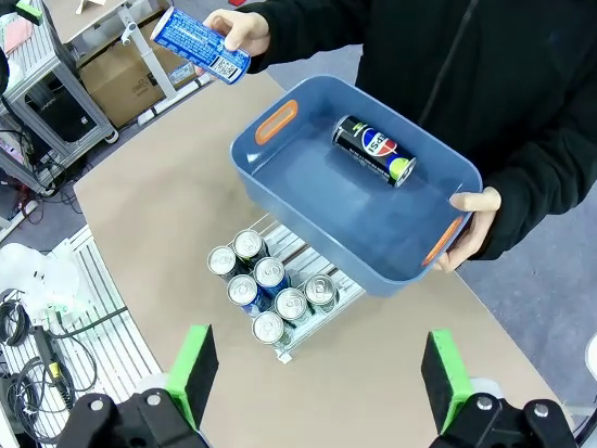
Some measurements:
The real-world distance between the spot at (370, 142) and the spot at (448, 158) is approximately 11 cm.
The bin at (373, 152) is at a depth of 52 cm.
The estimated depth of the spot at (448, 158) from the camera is 49 cm.
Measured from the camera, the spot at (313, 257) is 78 cm away.
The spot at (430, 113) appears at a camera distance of 63 cm.
